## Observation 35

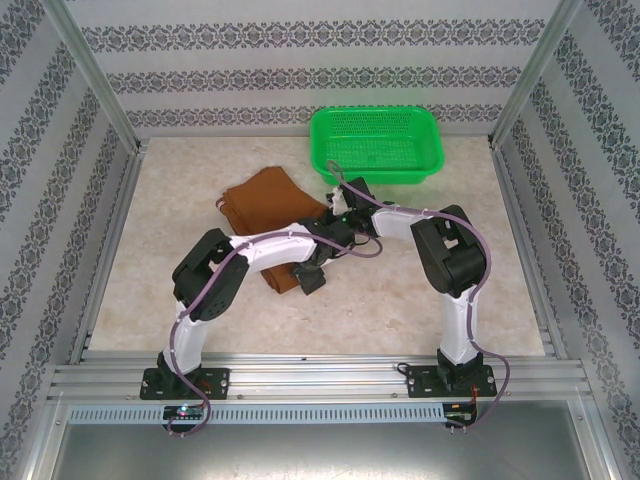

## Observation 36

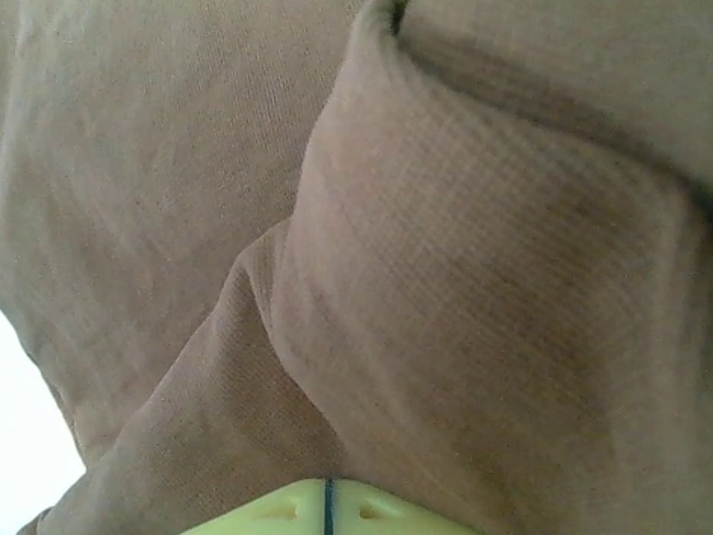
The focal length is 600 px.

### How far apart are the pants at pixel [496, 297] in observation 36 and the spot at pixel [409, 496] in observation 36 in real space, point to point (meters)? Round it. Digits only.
0.03

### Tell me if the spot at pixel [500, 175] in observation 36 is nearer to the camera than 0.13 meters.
Yes.

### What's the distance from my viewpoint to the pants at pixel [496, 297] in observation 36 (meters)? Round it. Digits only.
0.07

